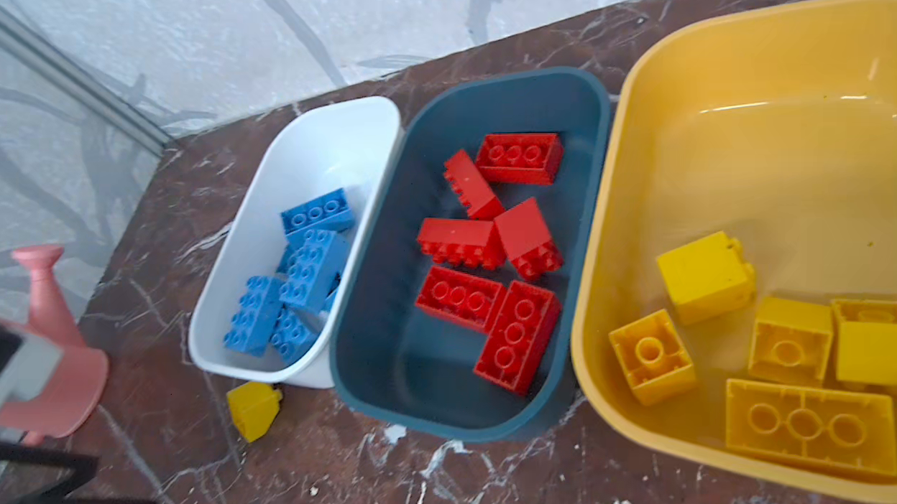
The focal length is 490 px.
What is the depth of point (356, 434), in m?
0.367
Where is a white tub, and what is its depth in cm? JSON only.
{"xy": [332, 148], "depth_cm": 49.7}
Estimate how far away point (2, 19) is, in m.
0.636
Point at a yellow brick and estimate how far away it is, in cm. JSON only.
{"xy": [792, 328], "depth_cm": 23.9}
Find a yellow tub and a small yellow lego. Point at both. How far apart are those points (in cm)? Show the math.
Yellow tub: pixel (806, 128), depth ≈ 30.7 cm
Small yellow lego: pixel (653, 358), depth ≈ 26.4 cm
Offset across the image ≈ 17.2 cm
Depth offset = 30.7 - 26.4 = 4.3 cm
Straight-line distance = sqrt(offset across the image^2 + depth offset^2) = sqrt(17.2^2 + 4.3^2) = 17.7 cm
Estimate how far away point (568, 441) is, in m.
0.295
